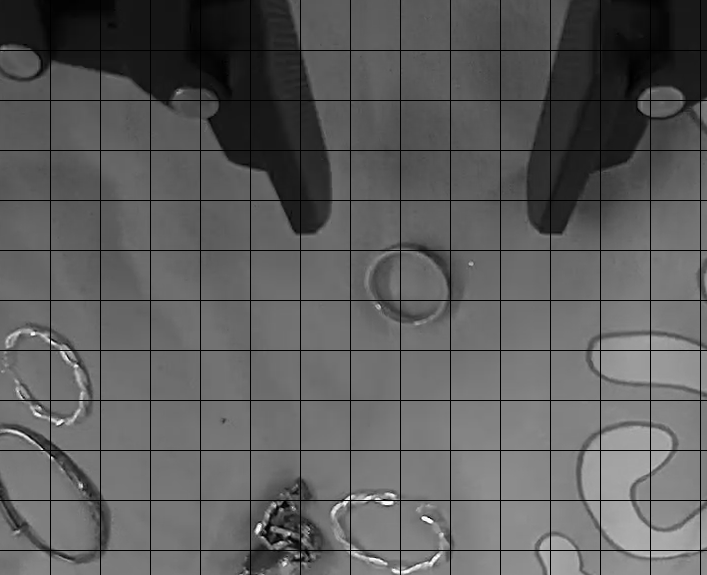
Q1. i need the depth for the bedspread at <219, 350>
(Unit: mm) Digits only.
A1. 170

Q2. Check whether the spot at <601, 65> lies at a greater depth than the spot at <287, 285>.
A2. Nope

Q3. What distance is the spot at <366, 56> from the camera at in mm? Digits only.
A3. 127

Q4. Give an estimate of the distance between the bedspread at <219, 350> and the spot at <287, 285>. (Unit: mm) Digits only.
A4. 31

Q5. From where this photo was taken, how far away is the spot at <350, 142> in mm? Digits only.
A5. 136

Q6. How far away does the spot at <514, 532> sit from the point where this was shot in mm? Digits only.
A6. 160

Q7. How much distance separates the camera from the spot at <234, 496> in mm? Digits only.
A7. 191

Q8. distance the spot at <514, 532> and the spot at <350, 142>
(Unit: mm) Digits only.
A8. 115

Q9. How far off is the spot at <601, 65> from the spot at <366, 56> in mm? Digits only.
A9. 65

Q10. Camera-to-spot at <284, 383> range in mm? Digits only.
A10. 168

